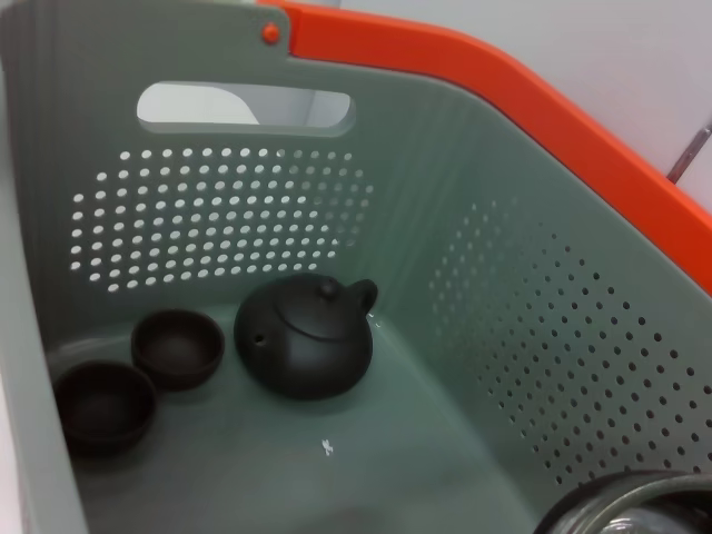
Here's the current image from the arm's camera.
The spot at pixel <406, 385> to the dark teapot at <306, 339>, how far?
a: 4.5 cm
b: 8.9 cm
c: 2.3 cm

b: 8.9 cm

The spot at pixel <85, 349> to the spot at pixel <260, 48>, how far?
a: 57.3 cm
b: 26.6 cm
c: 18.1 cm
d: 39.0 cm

c: 18.1 cm

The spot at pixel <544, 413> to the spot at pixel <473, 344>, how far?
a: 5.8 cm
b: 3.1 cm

a: 5.8 cm

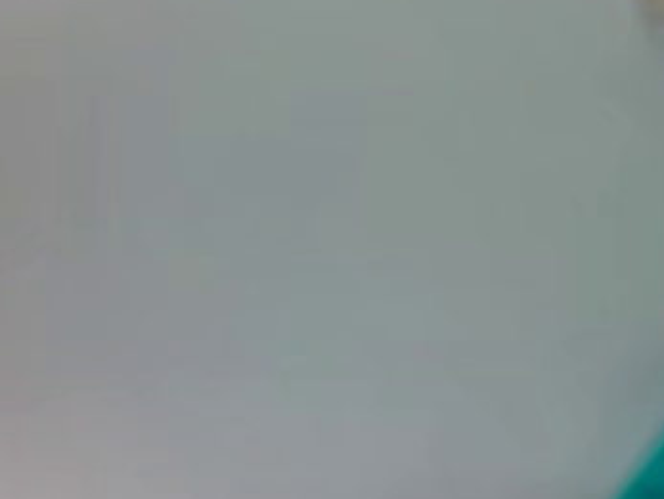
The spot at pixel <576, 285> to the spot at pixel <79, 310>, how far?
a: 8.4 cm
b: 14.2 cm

a: 8.4 cm

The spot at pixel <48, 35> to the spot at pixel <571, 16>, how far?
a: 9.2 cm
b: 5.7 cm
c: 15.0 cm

a: 9.2 cm

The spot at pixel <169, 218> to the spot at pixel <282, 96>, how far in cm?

2.9 cm

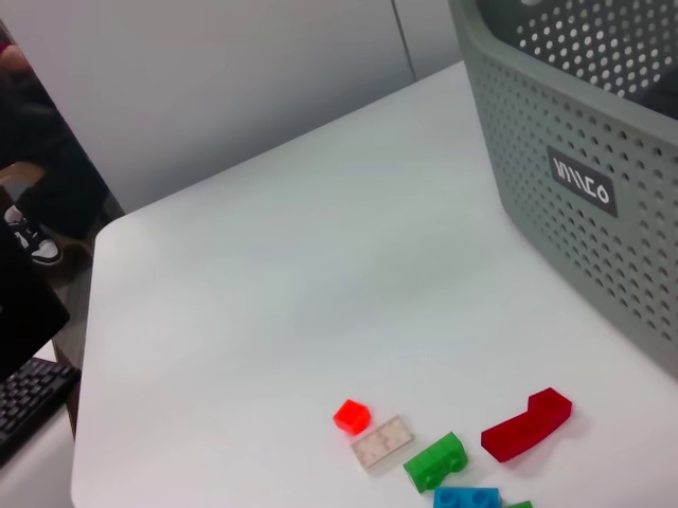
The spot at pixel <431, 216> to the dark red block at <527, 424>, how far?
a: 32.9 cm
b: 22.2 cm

b: 22.2 cm

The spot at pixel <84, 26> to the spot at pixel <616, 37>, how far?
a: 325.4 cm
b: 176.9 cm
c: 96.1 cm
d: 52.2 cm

d: 52.2 cm

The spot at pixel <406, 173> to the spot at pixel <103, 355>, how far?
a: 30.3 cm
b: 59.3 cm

a: 30.3 cm

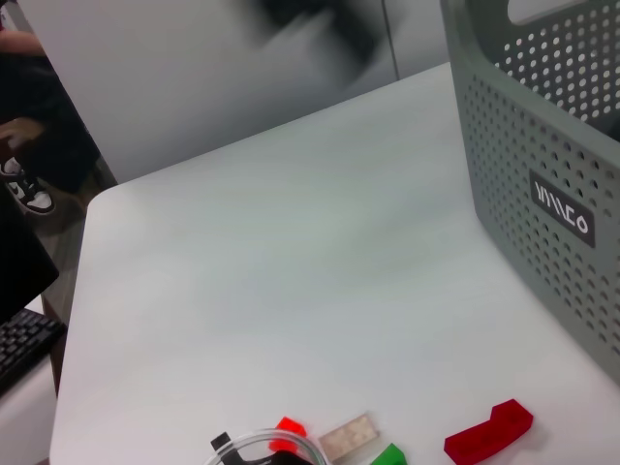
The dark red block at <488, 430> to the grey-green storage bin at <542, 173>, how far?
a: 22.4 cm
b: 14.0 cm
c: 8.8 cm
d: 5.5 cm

b: 14.0 cm

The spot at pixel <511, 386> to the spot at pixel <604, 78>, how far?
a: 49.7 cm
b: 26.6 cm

b: 26.6 cm

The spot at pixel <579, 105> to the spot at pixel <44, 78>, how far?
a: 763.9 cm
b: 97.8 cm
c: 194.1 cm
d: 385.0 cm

c: 194.1 cm

